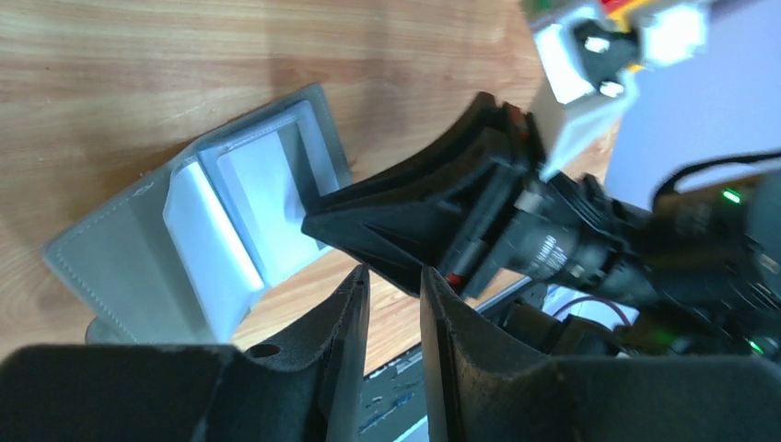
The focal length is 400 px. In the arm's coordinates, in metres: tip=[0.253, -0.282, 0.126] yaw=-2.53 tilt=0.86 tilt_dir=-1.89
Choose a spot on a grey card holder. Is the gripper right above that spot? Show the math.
Grey card holder: at (174, 257)
Spot straight below the gripper: (264, 197)
Error right in the image ≈ -0.048 m
Error up in the image ≈ -0.026 m
Image right, in the arm's axes = (cos(yaw), sin(yaw)) = (cos(-2.53), sin(-2.53)) = (-0.819, -0.574)
Image up, in the arm's axes = (-sin(yaw), cos(yaw)) = (0.574, -0.819)
Move = error right × image right + error up × image up = -0.048 × (-0.819, -0.574) + (-0.026) × (0.574, -0.819) = (0.024, 0.049) m
Target = tip + move = (0.253, -0.282) + (0.024, 0.049) = (0.277, -0.233) m
Distance to move = √(0.024² + 0.049²) = 0.055 m
Lined up (within 0.02 m)? 0.055 ≥ 0.02, so no
